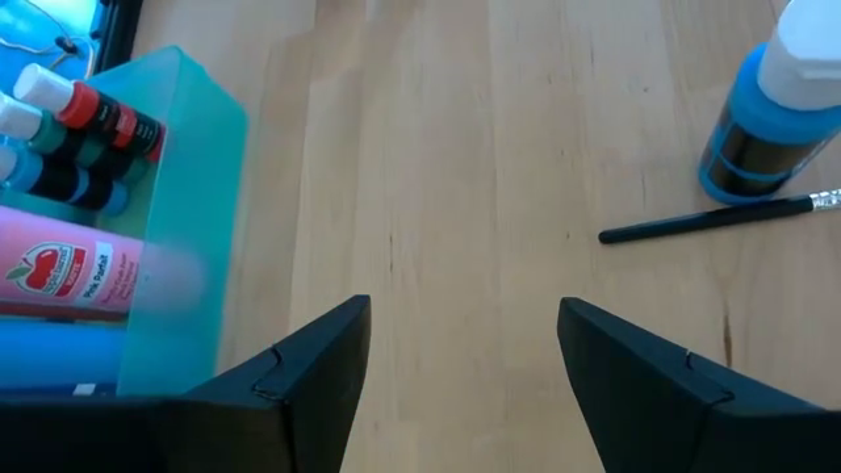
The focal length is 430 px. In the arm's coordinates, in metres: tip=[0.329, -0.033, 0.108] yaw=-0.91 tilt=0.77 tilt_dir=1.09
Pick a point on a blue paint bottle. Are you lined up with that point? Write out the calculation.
Blue paint bottle: pixel (778, 125)
Where the gripper would land, going straight down: (534, 349)
Gap right in the picture: about 0.090 m
Gap up in the picture: about 0.058 m
Picture right, in the arm's axes = (cos(yaw), sin(yaw)) = (cos(-0.91), sin(-0.91)) = (0.614, -0.790)
Picture up, in the arm's axes = (-sin(yaw), cos(yaw)) = (0.790, 0.614)
Move = gap right * picture right + gap up * picture up = 0.090 * (0.614, -0.790) + 0.058 * (0.790, 0.614) = (0.101, -0.035) m
Goal = tip + move = (0.329, -0.033) + (0.101, -0.035) = (0.430, -0.068) m
Distance to move = sqrt(0.101^2 + (-0.035)^2) = 0.107 m
Lined up (within 0.02 m)? 0.107 >= 0.02, so no
